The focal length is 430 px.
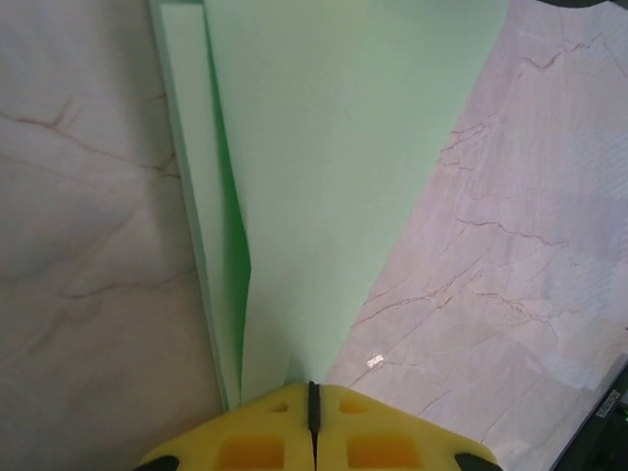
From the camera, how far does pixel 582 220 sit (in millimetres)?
206

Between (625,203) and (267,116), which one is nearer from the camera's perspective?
(267,116)

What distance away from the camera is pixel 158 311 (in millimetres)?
66

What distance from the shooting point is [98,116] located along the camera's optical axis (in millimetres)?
55

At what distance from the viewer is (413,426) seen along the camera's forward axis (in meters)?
0.07

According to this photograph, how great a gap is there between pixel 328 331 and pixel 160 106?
0.188 feet

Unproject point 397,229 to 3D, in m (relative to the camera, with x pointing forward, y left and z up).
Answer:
(0.105, -0.020, 0.001)

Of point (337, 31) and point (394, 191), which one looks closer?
point (337, 31)

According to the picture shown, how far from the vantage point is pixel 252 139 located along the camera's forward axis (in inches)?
2.76

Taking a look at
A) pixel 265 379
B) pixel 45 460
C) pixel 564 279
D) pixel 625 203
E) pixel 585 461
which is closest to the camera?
pixel 45 460

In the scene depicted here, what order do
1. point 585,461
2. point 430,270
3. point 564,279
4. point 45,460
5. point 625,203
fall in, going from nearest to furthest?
1. point 45,460
2. point 430,270
3. point 564,279
4. point 625,203
5. point 585,461

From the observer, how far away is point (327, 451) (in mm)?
63

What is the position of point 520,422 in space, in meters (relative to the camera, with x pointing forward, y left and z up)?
(0.208, -0.101, -0.092)

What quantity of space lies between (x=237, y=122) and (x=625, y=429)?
15.48 inches

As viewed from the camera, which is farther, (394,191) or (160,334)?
(394,191)

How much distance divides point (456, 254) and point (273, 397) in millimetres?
72

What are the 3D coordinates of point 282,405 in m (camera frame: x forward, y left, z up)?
(0.079, 0.006, -0.032)

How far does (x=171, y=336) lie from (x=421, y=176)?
7.0 centimetres

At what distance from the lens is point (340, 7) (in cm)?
7.8

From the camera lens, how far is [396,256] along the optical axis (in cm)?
10.7

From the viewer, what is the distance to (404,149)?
0.10 metres
